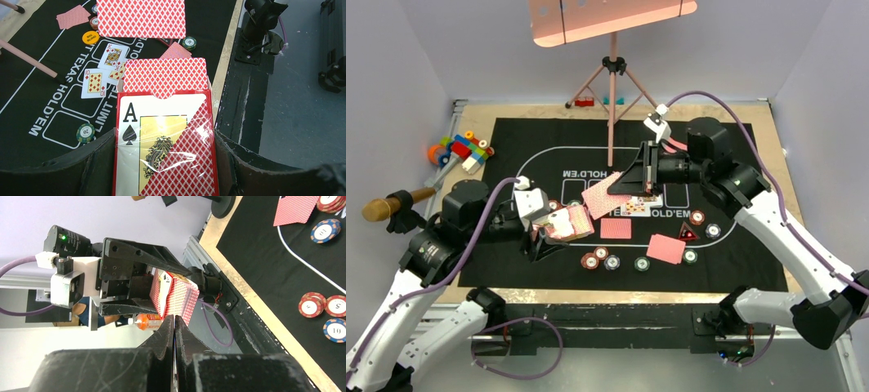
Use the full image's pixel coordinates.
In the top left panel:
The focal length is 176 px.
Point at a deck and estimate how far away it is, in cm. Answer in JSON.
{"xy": [165, 77], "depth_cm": 12.5}
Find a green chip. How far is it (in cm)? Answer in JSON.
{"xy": [86, 133], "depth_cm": 40.0}
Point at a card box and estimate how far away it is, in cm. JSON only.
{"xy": [162, 138], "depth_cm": 10.9}
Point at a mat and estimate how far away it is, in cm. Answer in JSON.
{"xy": [207, 20], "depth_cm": 56.3}
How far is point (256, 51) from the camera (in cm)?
50.9
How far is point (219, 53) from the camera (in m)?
0.52
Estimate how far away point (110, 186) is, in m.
0.11
